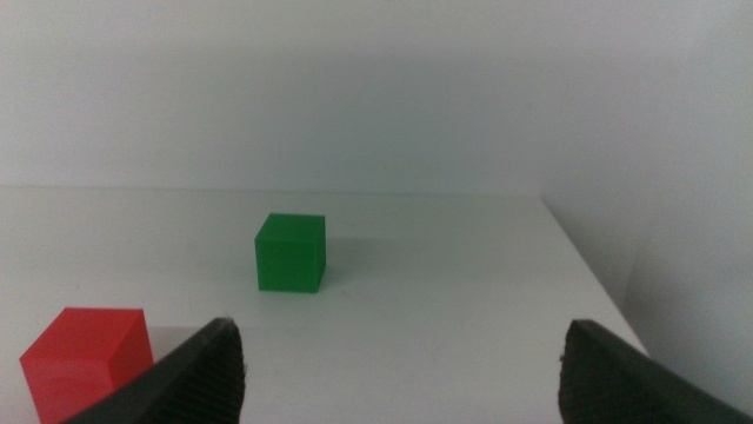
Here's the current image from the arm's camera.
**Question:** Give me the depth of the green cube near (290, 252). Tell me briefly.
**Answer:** Depth: 456 mm.

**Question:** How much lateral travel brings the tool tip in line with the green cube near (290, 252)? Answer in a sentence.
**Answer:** I'd say 82 mm to the left.

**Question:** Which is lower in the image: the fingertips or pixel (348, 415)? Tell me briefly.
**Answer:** Pixel (348, 415) is lower in the image.

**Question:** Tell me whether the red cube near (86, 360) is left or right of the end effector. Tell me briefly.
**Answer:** Left for the red cube near (86, 360).

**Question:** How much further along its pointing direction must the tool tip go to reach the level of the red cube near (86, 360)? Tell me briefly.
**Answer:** About 164 mm along the axis.

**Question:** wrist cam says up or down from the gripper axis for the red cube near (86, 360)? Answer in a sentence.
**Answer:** Go down to aim at the red cube near (86, 360).

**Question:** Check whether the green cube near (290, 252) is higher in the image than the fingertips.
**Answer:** Yes.

